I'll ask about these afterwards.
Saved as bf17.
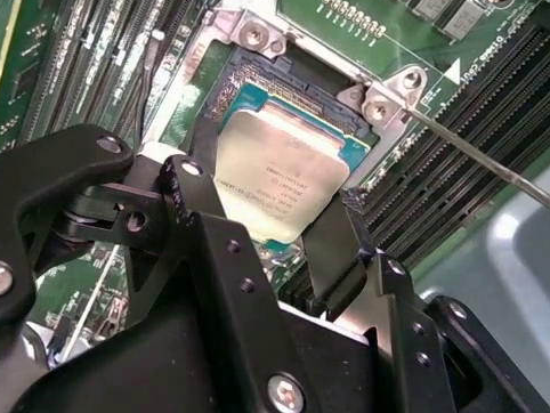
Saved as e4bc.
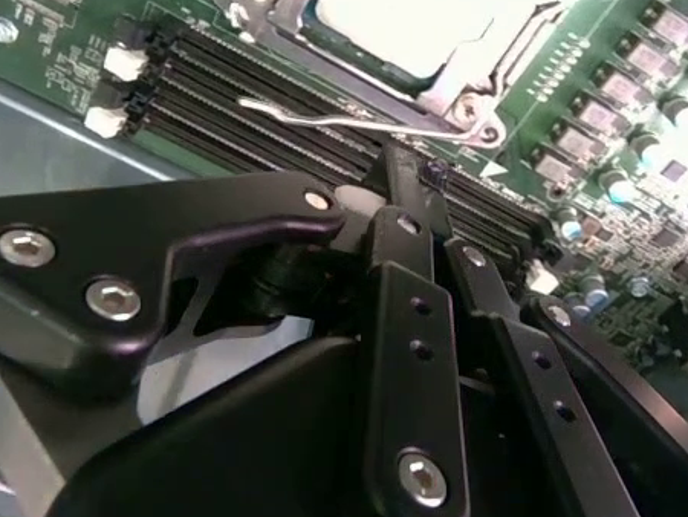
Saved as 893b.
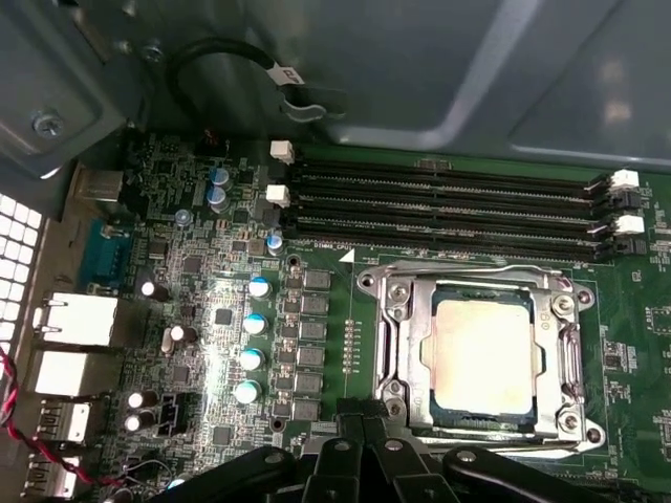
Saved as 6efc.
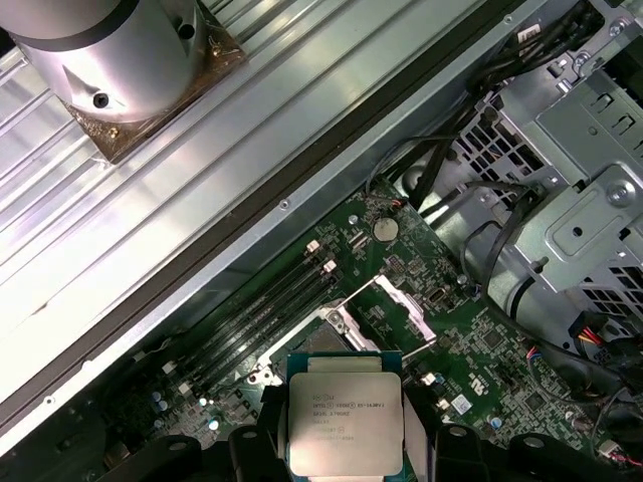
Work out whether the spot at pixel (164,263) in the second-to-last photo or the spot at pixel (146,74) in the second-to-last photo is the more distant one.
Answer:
The spot at pixel (164,263) in the second-to-last photo
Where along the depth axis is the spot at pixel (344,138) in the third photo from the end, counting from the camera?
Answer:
Approximately 192 millimetres
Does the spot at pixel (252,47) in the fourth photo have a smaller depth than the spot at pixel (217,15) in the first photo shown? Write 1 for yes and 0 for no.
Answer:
0
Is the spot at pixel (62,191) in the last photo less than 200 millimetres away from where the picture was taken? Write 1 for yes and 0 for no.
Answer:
0
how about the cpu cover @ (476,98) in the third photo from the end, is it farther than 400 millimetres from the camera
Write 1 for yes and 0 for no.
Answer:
0
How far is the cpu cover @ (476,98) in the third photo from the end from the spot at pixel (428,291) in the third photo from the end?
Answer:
Approximately 98 millimetres
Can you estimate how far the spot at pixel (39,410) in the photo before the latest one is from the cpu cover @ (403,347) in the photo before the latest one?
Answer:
Approximately 135 millimetres
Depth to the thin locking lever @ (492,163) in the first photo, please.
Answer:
Approximately 110 millimetres
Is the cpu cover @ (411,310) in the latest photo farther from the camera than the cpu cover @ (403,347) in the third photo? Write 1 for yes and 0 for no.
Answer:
1
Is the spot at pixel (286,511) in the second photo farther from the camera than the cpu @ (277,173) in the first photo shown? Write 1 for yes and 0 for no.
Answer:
0
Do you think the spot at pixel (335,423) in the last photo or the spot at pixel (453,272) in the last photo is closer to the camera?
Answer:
The spot at pixel (335,423) in the last photo
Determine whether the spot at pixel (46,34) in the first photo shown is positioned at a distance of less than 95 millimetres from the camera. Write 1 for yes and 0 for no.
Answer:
0
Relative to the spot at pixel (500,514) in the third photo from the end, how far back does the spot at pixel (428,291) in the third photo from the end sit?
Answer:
Approximately 24 millimetres
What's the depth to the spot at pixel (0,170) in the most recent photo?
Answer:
Approximately 368 millimetres
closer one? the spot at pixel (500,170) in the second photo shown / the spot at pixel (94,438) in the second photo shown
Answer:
The spot at pixel (94,438) in the second photo shown
